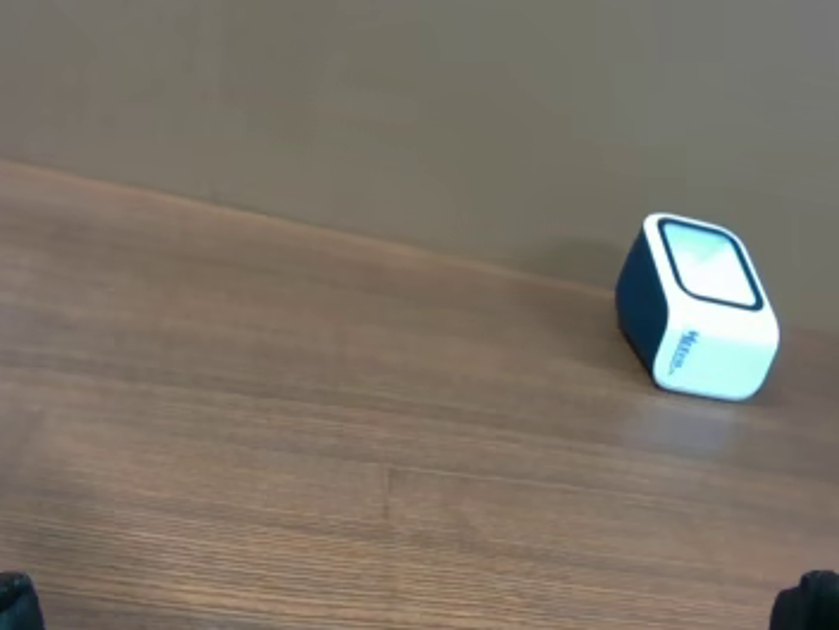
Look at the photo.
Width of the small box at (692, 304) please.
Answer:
roughly 4.6 inches
